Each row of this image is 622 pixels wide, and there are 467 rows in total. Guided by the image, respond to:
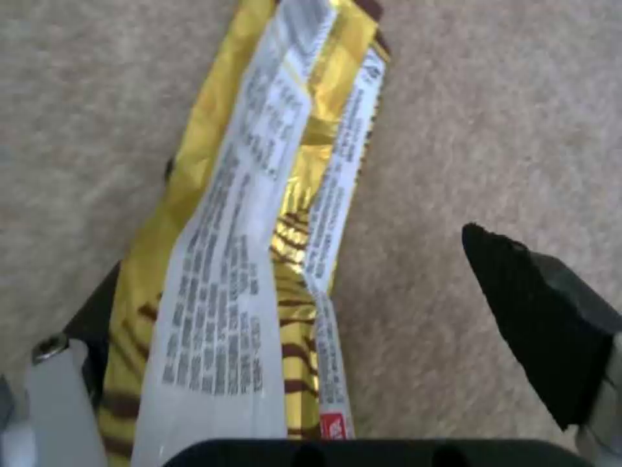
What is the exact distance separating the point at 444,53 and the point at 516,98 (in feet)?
0.143

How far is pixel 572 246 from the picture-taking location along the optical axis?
0.151m

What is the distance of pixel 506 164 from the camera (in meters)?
0.157

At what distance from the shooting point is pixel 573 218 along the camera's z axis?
15.5cm

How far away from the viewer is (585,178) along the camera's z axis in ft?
0.540

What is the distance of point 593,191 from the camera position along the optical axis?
0.535 ft

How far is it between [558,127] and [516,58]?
0.037 m

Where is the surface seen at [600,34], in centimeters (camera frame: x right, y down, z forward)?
(19.2, -10.1, 21.0)

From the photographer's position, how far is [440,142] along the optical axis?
0.157 m

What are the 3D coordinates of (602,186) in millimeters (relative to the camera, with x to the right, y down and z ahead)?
(154, -19, 166)

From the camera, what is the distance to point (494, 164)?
15.7 centimetres

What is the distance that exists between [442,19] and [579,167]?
9.3 centimetres

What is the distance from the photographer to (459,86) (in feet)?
0.537

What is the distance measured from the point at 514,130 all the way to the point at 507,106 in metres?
0.011

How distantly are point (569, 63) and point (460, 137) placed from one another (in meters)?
0.097

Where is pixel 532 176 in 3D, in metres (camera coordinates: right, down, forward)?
(0.111, -0.022, 0.157)

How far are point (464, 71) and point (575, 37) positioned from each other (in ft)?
0.324

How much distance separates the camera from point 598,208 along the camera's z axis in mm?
160
